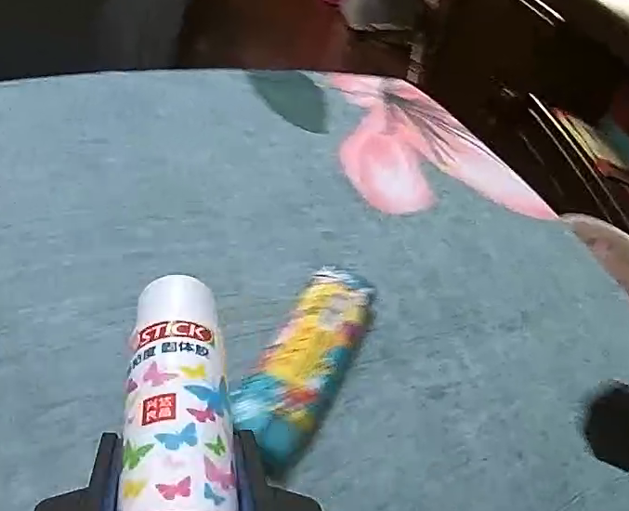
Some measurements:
Prompt: For this image, determine the depth of the point at [72, 508]. Answer in centimetres. Just the number.
Response: 8.4

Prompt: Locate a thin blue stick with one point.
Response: Not visible

Prompt: Can the camera see the white glue stick right now? (Y/N)
Response: Y

Prompt: What's the depth to the point at [488, 314] in centimetres? Just the number.
Response: 22.5

